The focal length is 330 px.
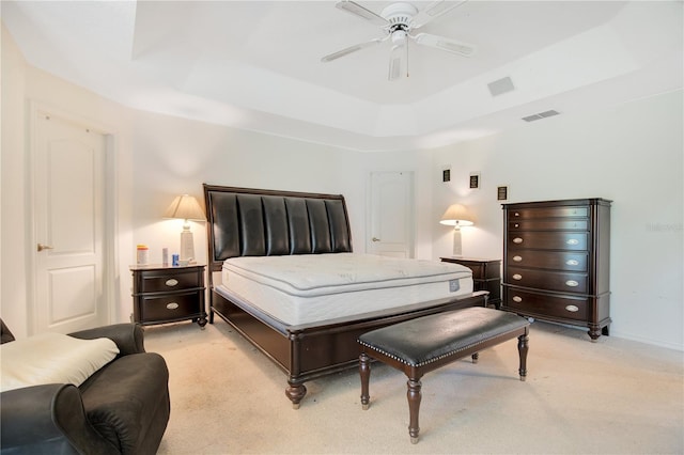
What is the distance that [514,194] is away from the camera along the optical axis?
4.60 metres

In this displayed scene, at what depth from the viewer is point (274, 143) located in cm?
491

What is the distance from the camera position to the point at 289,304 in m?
2.32

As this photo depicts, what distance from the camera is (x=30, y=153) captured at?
2842 mm

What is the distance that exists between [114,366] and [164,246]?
9.29 ft

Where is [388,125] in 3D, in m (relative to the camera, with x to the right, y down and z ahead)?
(0.69, -1.51, 4.86)

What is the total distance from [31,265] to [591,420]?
4411 millimetres

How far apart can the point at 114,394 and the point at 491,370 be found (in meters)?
2.60

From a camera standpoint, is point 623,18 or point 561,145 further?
point 561,145

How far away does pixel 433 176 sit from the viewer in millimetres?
5660

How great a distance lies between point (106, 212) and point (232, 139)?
69.5 inches

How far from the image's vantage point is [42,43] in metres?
2.57

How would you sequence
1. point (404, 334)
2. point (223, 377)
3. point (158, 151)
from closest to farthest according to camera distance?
point (404, 334), point (223, 377), point (158, 151)

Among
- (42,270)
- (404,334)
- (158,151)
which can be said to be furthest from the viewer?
(158,151)

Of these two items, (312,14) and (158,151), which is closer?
(312,14)

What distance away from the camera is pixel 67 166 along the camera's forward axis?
3.32m

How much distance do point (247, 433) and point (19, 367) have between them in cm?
117

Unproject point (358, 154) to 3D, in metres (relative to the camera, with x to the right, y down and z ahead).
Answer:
(0.29, -1.27, 5.72)

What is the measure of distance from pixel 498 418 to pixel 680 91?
3695mm

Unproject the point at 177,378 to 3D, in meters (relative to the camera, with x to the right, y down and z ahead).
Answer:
(-1.27, 1.17, 2.55)

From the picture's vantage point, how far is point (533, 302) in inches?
151

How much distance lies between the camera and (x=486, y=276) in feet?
14.5
